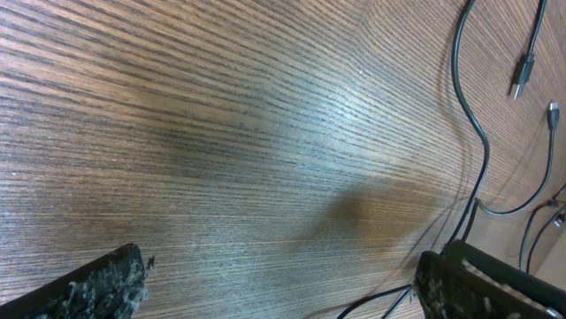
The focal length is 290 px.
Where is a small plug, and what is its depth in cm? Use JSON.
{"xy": [523, 67], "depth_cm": 22.1}
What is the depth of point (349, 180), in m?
0.17
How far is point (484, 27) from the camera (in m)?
0.18
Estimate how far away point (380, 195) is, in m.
0.19
